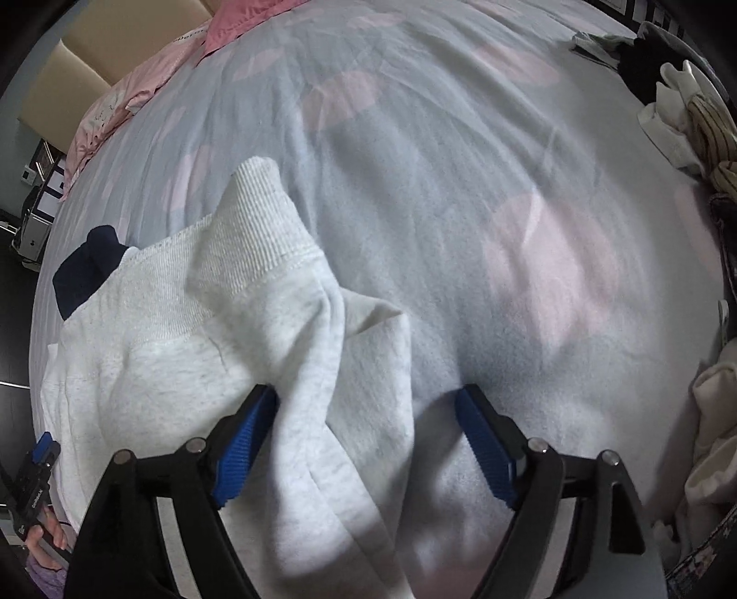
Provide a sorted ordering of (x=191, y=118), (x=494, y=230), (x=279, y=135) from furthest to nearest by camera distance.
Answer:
(x=191, y=118)
(x=279, y=135)
(x=494, y=230)

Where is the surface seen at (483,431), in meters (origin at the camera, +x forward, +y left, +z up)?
(0.080, -0.037, -0.039)

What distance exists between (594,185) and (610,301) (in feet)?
0.204

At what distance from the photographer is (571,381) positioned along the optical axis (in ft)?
0.297

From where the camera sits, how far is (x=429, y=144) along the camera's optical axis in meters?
0.134

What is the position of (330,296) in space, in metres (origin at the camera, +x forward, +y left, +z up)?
(0.118, 0.015, 0.005)

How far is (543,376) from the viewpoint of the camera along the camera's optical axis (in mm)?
95

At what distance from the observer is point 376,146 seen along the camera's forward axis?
147 mm

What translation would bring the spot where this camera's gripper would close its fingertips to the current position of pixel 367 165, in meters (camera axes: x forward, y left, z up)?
(0.016, 0.001, 0.117)

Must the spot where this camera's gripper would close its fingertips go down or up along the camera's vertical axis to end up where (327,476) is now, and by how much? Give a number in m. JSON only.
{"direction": "down", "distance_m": 0.027}

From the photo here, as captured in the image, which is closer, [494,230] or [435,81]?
[494,230]

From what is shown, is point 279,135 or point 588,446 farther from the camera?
point 279,135

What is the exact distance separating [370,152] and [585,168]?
0.123 m

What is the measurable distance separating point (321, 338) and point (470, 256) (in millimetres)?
70

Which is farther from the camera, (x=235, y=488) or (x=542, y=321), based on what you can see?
(x=542, y=321)

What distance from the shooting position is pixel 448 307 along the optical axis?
113mm

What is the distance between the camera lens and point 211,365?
12.3cm

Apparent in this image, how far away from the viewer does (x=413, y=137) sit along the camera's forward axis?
0.453 feet

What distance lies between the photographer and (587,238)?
0.320 ft

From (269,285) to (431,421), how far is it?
0.285 ft

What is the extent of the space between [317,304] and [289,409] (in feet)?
0.142

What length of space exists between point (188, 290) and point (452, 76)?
0.721ft

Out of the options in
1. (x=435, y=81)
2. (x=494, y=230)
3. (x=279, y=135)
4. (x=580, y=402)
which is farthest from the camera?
(x=279, y=135)

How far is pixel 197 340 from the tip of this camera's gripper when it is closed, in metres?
0.092

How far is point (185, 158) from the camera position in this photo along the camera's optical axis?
0.217 m

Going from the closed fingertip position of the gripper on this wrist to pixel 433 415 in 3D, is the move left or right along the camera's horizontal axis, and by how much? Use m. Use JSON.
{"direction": "right", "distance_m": 0.025}

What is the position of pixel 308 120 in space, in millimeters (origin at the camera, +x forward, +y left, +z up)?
(178, 44, 142)
